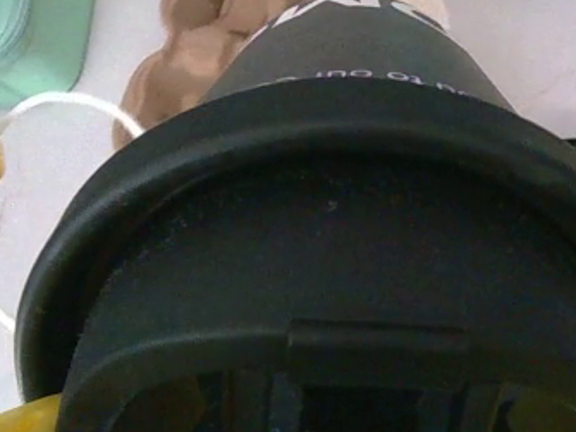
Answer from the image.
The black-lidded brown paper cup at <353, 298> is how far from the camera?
62mm
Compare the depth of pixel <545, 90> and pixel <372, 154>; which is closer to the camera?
Pixel <372, 154>
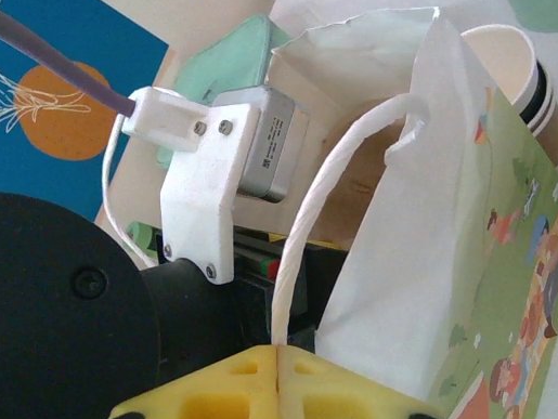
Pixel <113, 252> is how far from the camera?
89mm
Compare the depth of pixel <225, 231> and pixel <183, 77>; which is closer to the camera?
Pixel <225, 231>
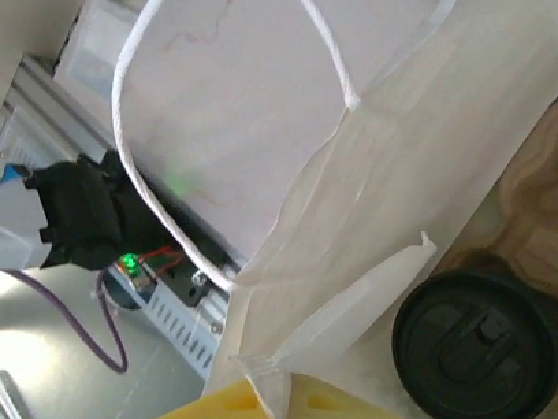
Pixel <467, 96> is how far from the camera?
238mm
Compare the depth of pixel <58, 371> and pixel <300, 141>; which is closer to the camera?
Pixel <300, 141>
